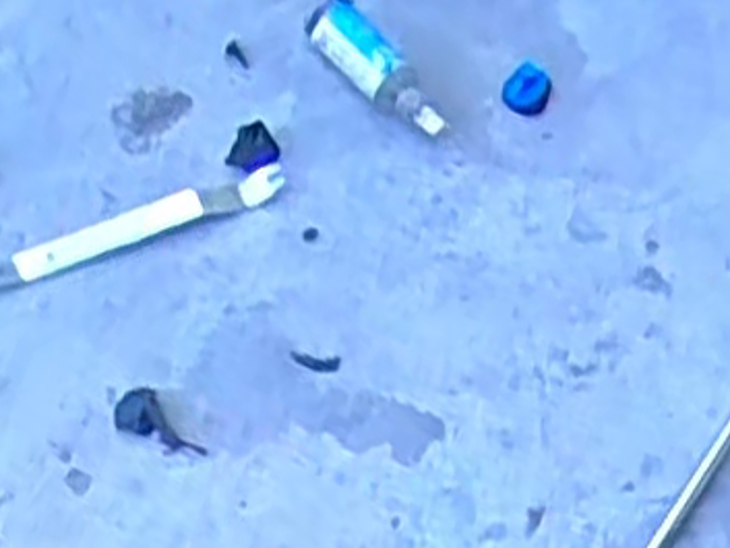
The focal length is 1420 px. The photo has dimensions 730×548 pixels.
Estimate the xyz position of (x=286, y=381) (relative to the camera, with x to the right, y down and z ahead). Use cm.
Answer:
(-5.3, 7.3, 96.9)

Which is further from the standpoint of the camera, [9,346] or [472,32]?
[472,32]

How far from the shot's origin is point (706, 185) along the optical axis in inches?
41.58

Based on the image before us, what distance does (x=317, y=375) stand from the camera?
96.6 cm

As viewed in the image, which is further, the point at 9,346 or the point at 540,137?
the point at 540,137

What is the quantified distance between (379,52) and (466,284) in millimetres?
193

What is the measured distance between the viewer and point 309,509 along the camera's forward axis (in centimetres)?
93.0

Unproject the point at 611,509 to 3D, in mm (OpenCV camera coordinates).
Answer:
(164, 157, 945)

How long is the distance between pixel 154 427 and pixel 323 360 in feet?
0.402

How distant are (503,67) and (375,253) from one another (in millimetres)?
191

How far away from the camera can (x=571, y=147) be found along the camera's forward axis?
42.32 inches

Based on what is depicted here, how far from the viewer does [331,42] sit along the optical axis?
1.056m

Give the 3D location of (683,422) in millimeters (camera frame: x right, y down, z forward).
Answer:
(220, 103, 979)

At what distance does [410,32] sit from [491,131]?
9.6 centimetres

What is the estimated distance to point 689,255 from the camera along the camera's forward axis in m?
1.027

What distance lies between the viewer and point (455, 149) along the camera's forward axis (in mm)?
1048

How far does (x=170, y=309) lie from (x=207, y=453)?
10.6 cm

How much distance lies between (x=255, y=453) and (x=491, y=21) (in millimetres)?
372

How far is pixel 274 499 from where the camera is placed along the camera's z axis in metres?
0.937

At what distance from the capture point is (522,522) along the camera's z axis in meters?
0.934
